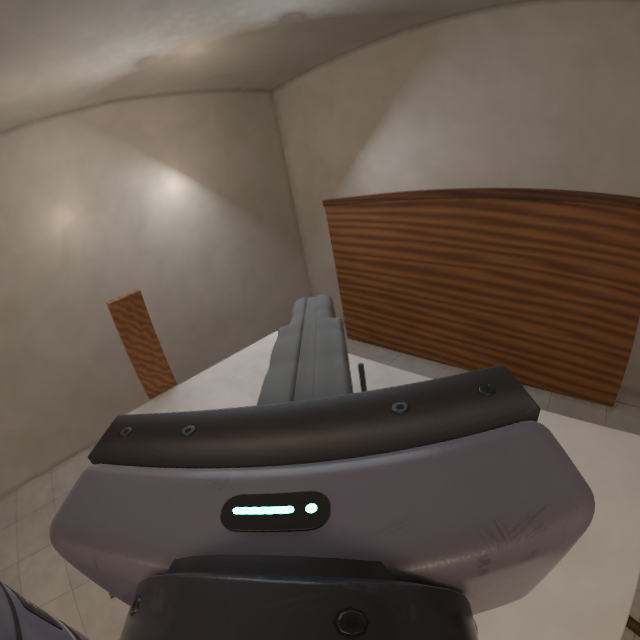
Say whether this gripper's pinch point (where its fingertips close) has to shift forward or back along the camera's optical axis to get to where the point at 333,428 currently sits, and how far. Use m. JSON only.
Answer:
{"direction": "back", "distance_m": 0.121}

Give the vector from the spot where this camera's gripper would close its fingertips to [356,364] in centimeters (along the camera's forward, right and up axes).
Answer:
(106.8, 14.6, -17.8)

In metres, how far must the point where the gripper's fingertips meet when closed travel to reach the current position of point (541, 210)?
1.960

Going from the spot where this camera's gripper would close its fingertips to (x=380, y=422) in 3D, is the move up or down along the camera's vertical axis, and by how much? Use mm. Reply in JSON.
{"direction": "down", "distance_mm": 24}

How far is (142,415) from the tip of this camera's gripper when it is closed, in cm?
12.1

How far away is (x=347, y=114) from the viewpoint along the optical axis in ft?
7.869

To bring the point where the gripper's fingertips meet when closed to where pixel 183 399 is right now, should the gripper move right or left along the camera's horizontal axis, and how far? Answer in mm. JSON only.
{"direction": "left", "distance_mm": 564}

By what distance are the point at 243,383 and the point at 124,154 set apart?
2.175m

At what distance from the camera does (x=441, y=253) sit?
212.9 cm

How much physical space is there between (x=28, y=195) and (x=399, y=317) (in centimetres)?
316.0

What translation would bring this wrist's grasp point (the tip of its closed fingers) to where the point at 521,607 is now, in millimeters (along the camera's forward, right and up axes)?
(151, 375, -535)

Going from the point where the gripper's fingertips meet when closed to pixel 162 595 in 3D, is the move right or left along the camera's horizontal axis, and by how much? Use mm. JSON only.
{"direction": "left", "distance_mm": 19}

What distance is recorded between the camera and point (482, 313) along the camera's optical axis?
2.075 m

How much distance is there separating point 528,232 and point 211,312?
2655mm

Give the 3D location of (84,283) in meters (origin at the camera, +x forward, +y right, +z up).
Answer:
(2.024, -1.833, 0.284)

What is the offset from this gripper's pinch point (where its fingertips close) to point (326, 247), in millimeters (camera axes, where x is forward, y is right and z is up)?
(3102, 70, 752)

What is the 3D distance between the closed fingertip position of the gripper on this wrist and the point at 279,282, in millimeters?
3267

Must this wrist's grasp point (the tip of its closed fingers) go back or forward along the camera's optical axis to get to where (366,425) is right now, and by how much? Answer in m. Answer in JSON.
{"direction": "back", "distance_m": 0.122}

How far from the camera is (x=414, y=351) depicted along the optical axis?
8.779 ft

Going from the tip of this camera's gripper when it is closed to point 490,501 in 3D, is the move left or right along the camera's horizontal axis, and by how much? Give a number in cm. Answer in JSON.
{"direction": "right", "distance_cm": 2.9}
